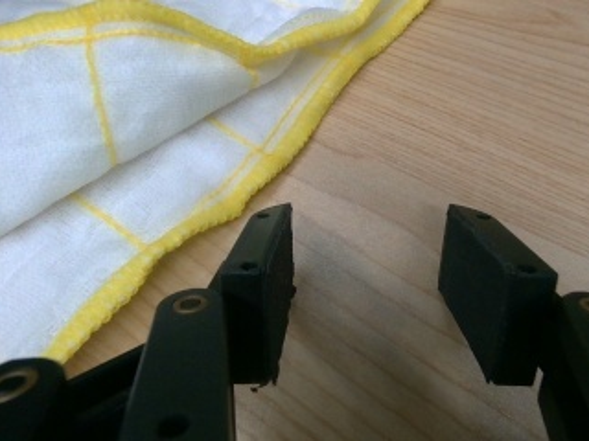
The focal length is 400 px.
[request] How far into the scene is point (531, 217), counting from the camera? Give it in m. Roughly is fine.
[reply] 0.11 m, roughly.
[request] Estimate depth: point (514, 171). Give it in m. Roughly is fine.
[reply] Maybe 0.12 m.
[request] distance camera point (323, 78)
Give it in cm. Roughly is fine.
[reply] Looks like 14 cm.
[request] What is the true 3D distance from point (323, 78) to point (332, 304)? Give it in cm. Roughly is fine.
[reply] About 8 cm, straight-line.
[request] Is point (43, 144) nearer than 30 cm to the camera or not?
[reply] Yes
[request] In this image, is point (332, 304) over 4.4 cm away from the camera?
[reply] Yes
